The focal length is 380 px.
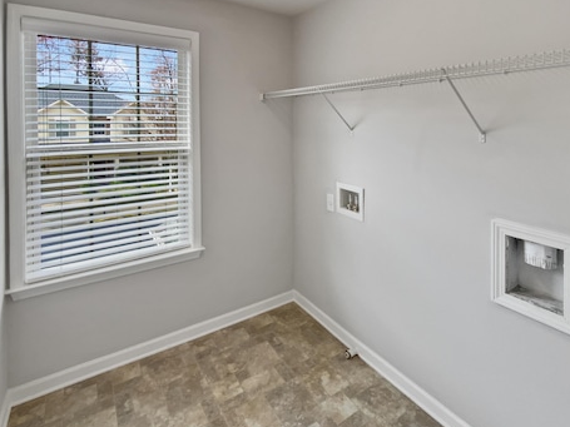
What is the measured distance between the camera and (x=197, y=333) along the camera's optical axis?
291 cm

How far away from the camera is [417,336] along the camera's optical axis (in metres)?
2.13

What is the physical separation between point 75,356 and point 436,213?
7.87 ft

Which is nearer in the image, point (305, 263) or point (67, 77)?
point (67, 77)

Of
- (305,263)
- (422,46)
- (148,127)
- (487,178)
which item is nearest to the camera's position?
(487,178)

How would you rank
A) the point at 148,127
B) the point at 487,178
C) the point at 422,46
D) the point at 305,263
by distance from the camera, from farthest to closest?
the point at 305,263 > the point at 148,127 > the point at 422,46 > the point at 487,178

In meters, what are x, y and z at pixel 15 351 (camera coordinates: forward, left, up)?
(2.26, 1.59, -0.82)

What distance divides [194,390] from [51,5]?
2.37m

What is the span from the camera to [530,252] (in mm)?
1539

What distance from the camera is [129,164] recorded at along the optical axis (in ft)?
8.51

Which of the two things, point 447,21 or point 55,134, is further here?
point 55,134

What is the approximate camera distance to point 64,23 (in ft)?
7.58

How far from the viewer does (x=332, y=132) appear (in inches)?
109

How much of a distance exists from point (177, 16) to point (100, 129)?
0.92 metres

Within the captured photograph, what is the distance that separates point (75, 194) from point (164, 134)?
0.69m

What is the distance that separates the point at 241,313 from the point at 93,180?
1.50 m

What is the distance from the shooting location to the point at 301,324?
3024 millimetres

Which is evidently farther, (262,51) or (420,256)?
(262,51)

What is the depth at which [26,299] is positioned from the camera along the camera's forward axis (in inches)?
89.8

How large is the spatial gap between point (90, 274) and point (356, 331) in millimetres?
1829

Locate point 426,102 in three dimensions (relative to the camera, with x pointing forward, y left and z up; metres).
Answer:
(1.99, -0.75, 0.58)

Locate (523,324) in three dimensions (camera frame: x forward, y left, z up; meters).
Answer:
(1.57, -1.05, -0.49)

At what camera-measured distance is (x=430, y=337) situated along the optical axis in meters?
2.04
